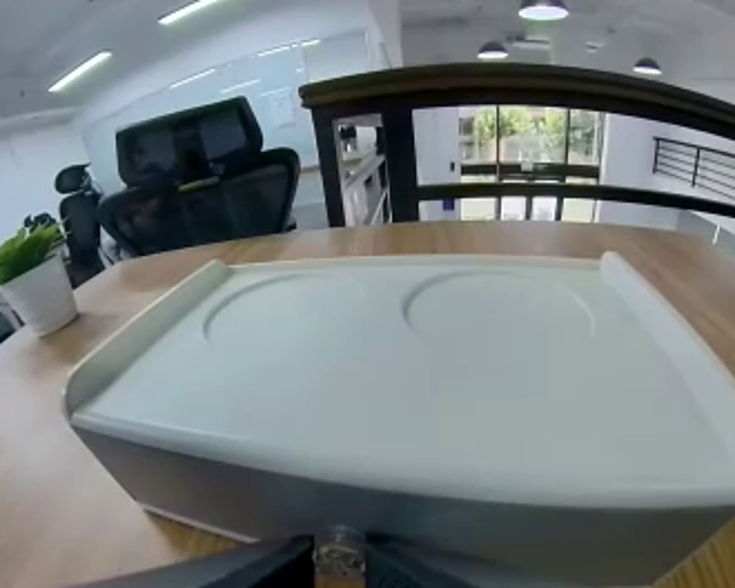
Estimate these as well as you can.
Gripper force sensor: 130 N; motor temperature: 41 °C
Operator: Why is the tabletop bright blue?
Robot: The tabletop isn't blue; it's a light brown wood colour.
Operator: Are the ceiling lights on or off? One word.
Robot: On
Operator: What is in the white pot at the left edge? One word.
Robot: Plant
Operator: Report the depth value at pixel (381, 473). Give it in cm. Round it.
Robot: ~9 cm
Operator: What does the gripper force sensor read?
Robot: 130 N
